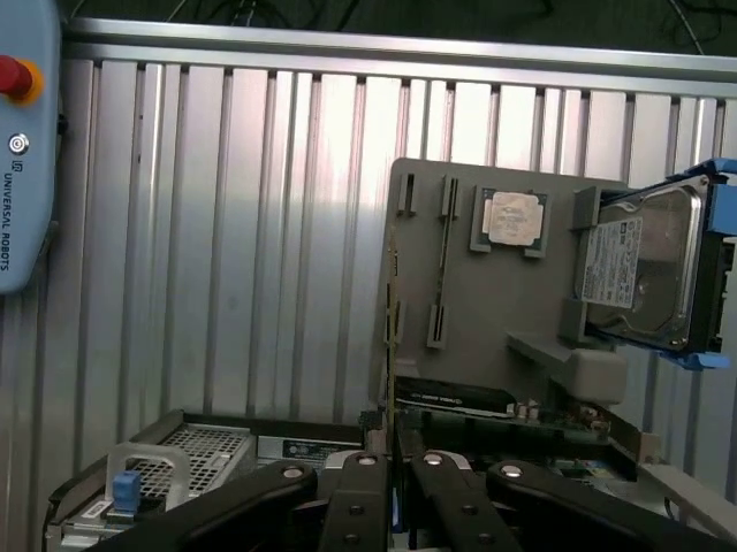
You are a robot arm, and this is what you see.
**Question:** Pixel x=88, y=273 is how far from the camera? (in millimeters) Number only.
**Answer:** 410

**Question:** the depth at pixel x=334, y=536? (in millimeters) Number only.
**Answer:** 76

**Question:** Which of pixel x=399, y=354 and pixel x=297, y=474 is at the greater distance from the camera?
**Answer:** pixel x=399, y=354

**Question:** Distance of pixel x=399, y=354 relative to pixel x=455, y=335? (in millimeters) Number only.
**Answer:** 52

**Question:** From the camera, how far is pixel x=425, y=487? (in millimeters) Number only.
**Answer:** 94

**Question:** how far away is pixel x=455, y=335 from the camera in this shot
(in millimeters) Number only.
**Answer:** 396

**Question:** In this picture, how far from the camera is pixel x=378, y=137? (in millimeters) Number only.
**Answer:** 404

